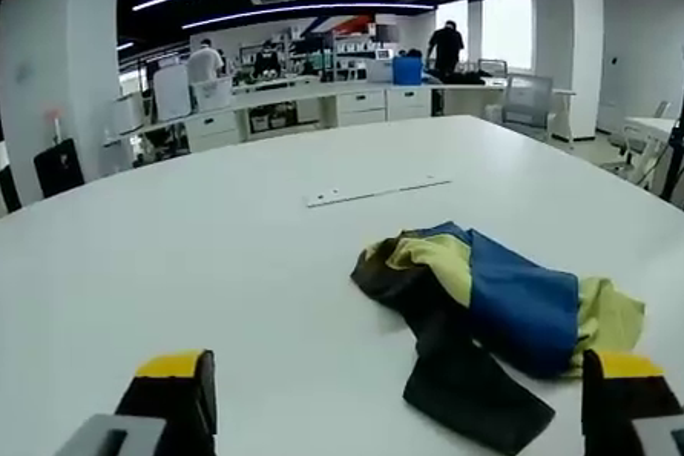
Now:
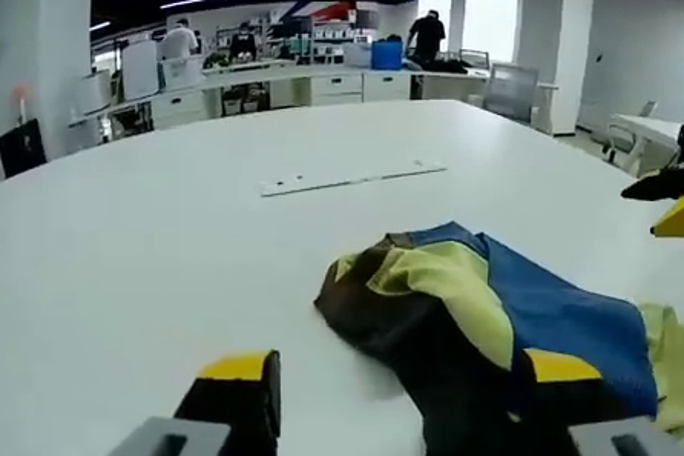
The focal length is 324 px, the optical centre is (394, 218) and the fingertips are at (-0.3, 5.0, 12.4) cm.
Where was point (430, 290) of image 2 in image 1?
[423, 262]
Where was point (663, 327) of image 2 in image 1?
[598, 292]
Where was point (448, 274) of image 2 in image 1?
[436, 251]
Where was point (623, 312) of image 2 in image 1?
[566, 281]
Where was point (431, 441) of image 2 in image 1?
[421, 352]
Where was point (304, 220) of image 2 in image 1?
[341, 223]
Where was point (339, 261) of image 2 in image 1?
[367, 248]
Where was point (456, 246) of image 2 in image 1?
[448, 237]
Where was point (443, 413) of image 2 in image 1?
[429, 334]
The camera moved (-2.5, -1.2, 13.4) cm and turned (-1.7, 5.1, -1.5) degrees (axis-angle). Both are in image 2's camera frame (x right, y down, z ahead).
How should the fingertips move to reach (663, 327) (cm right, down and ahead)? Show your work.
Same point in image 1: (598, 292)
Lens distortion: too large to triangulate
Depth by eye ≈ 18.4 cm
Right of the camera ≈ 21.9 cm
Down from the camera ≈ 8.9 cm
Offset = (right, down, depth) - fingertips = (21.9, 8.9, 18.4) - (-0.3, 5.0, 12.4) = (22.2, 3.9, 6.0) cm
Between the fingers? no
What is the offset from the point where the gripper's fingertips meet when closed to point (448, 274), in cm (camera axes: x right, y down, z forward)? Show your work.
Same point in image 1: (436, 251)
Lens distortion: small
With the camera's turn undone = (436, 251) rotated by (1.7, -5.1, 1.5) degrees = (406, 242)
Disparity in x = 406 - 448 = -42 px
Pixels from centre = 406 - 394 = 12 px
Depth = (focal length * move right - pixels from centre * move ahead) / disparity = (324 * (-2.5) - 12 * 13.4) / (-42) = (-810 - 160.8) / (-42) = -970.8 / (-42) = 23.1 cm
Right of the camera = (x - centre x) * depth / focal length = (448 - 394) * 23.1 / 324 = 3.9 cm
Down from the camera = (y - centre y) * depth / focal length = (274 - 218) * 23.1 / 324 = 4.0 cm
Offset = (right, down, depth) - fingertips = (3.9, 4.0, 23.1) - (-0.3, 5.0, 12.4) = (4.2, -1.0, 10.7) cm
Between the fingers? no
